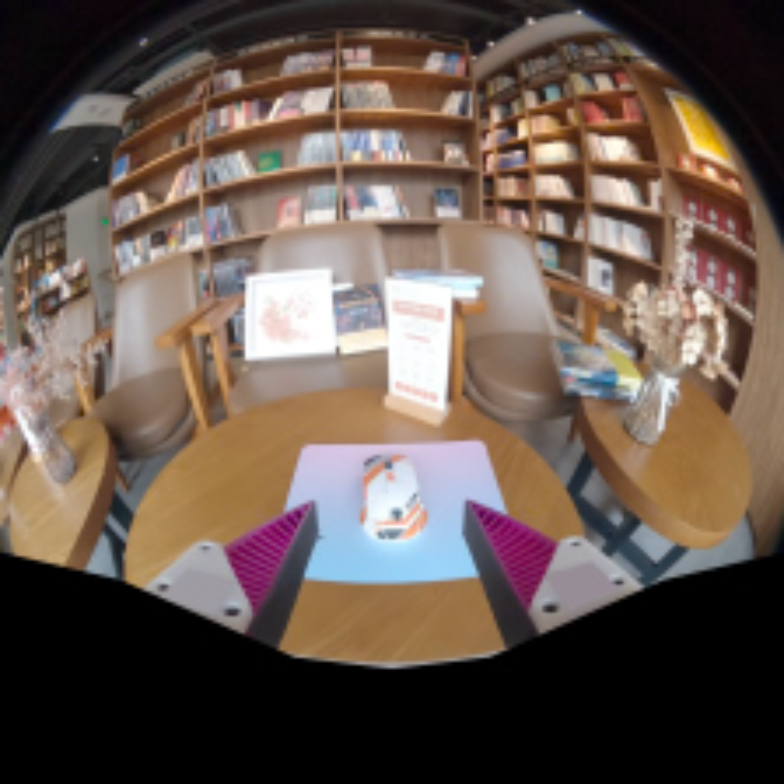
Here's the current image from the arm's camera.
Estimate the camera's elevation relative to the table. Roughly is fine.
30 cm
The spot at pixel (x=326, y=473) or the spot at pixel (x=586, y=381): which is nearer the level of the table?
the spot at pixel (x=326, y=473)
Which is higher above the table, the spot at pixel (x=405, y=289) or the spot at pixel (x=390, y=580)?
the spot at pixel (x=405, y=289)
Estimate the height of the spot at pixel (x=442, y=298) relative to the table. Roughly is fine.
19 cm
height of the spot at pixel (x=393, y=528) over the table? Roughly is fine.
3 cm
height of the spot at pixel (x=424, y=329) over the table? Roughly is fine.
14 cm
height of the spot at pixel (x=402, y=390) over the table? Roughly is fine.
3 cm
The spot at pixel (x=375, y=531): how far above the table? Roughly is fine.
2 cm
